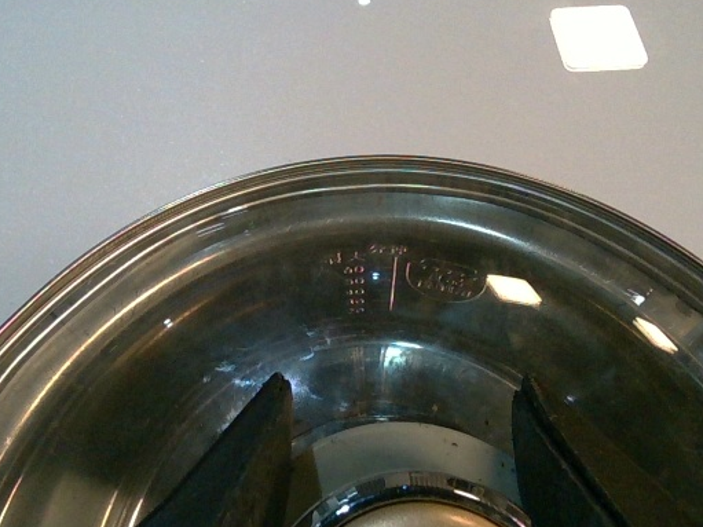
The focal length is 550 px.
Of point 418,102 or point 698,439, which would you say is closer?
point 698,439

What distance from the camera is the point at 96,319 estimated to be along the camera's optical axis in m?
0.150

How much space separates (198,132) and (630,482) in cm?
34.5

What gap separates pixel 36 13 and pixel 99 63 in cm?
8.3

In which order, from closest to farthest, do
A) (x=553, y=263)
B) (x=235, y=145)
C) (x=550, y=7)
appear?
1. (x=553, y=263)
2. (x=235, y=145)
3. (x=550, y=7)

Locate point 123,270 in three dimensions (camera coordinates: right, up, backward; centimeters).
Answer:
(-6.4, -0.2, -15.3)

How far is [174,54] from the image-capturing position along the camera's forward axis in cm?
40.1

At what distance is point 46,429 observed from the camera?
14.2 centimetres

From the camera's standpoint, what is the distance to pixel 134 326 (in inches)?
6.16

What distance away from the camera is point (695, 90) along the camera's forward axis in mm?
378

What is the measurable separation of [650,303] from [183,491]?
0.461ft

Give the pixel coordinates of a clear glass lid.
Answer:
(394, 253)

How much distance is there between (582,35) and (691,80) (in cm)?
8.1

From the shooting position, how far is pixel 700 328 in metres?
0.150

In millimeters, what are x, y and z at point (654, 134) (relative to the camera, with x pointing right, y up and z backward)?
(199, 85, -360)

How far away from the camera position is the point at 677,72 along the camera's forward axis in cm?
38.7

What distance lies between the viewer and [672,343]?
0.154 metres

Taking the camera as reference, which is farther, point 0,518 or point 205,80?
point 205,80
